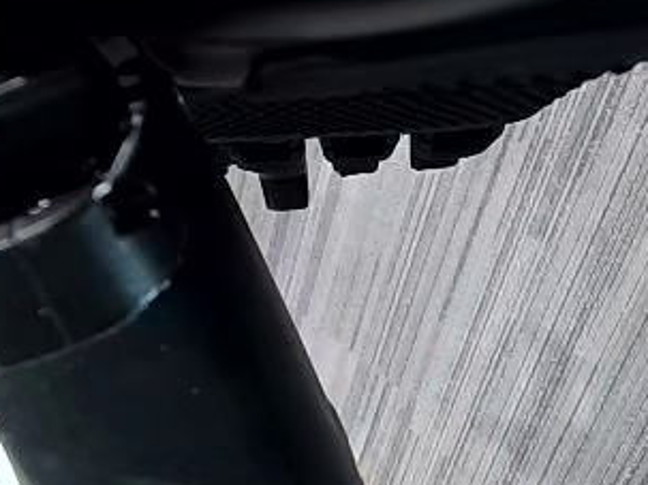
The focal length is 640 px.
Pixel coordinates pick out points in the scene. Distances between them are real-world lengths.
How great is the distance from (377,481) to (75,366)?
2.867 ft

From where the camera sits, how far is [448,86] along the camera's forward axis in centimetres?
7.4

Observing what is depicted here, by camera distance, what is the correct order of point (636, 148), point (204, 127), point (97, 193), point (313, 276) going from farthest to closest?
point (313, 276)
point (636, 148)
point (204, 127)
point (97, 193)

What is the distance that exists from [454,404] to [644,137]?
0.355 m

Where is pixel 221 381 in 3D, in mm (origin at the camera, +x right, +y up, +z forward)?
(-10, -14, 63)

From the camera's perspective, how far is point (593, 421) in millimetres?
666

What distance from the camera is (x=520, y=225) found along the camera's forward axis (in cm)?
72.8

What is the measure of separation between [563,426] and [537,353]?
79 mm

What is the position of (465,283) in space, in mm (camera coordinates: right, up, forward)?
(165, -49, 776)

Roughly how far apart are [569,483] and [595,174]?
1.048ft

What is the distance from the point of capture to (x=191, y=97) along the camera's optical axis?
0.069 m

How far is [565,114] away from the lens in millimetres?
694

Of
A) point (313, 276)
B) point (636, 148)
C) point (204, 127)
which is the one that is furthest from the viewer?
point (313, 276)

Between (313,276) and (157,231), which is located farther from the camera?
(313,276)

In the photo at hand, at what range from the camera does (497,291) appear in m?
0.745

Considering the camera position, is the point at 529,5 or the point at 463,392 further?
the point at 463,392

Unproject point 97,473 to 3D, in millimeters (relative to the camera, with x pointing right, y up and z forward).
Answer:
(-23, -23, 63)

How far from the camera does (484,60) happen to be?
0.220 ft

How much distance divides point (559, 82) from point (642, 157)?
2.069ft

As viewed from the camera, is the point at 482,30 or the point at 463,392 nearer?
the point at 482,30

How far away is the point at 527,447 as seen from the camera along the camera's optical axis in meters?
0.715

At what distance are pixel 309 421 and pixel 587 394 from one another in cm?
67.0

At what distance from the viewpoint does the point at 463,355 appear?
77.7cm
